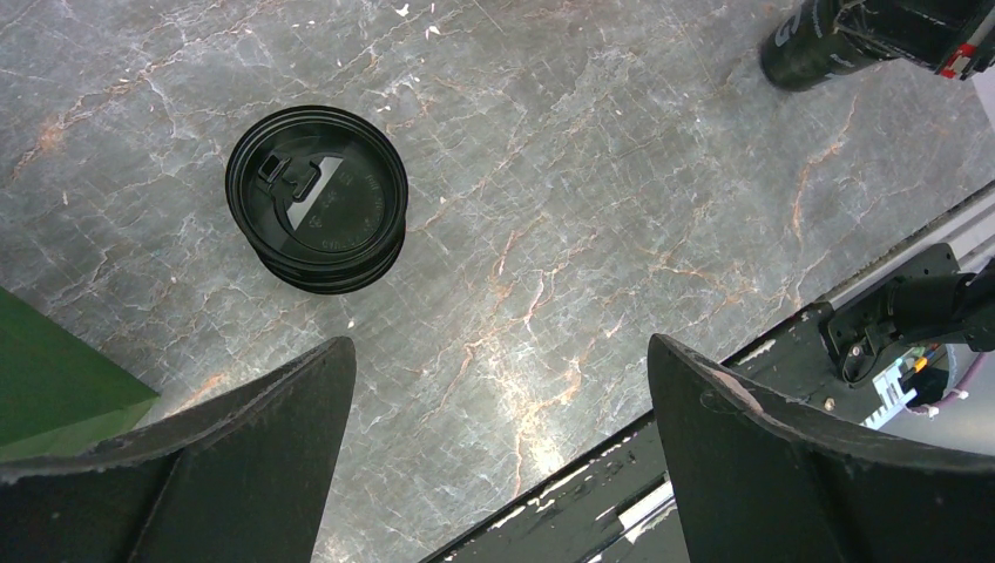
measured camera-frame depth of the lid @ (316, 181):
28.0 cm
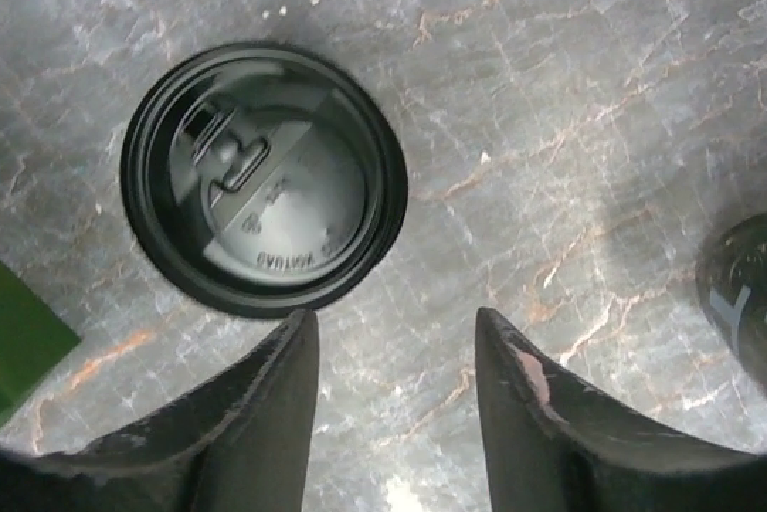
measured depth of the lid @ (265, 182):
21.3 cm
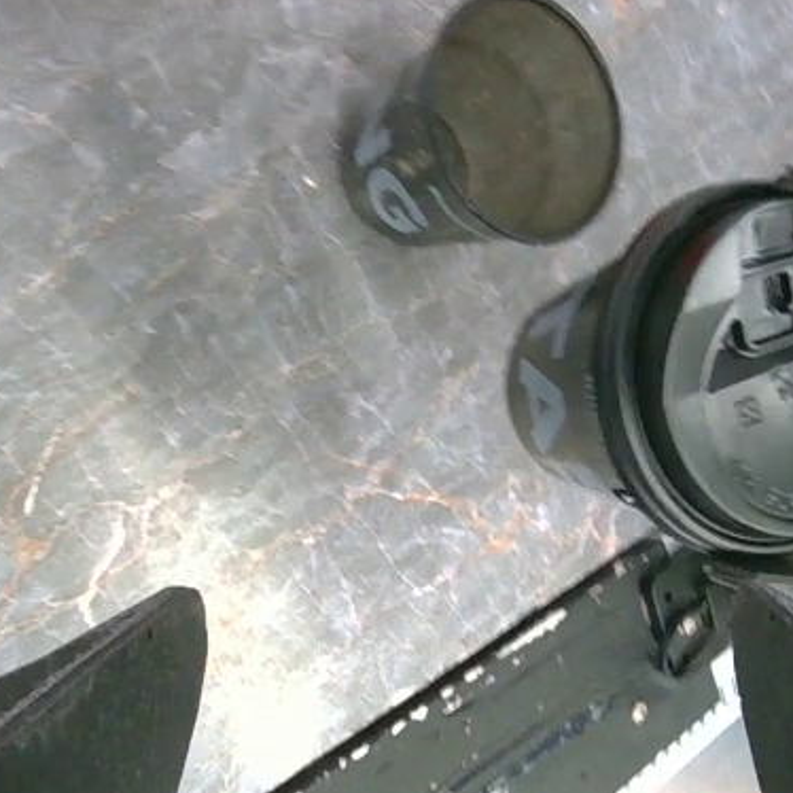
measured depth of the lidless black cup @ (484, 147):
40.2 cm
